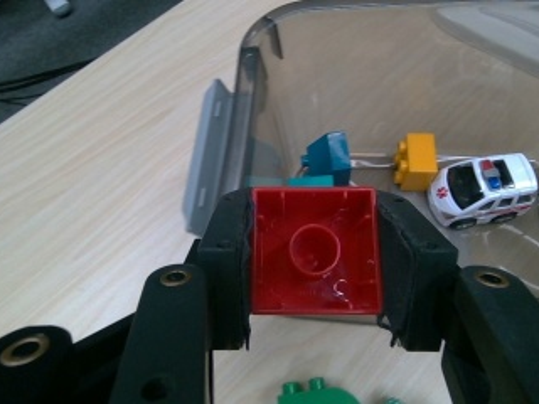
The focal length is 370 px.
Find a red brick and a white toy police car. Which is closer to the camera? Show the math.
Red brick: at (315, 251), depth ≈ 9.4 cm
White toy police car: at (485, 187), depth ≈ 23.4 cm
Comparison: 9.4 < 23.4
Answer: red brick
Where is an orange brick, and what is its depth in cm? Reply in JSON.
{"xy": [415, 160], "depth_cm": 25.5}
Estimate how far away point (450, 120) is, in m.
0.306
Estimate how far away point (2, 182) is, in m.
0.326
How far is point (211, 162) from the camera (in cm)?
18.3
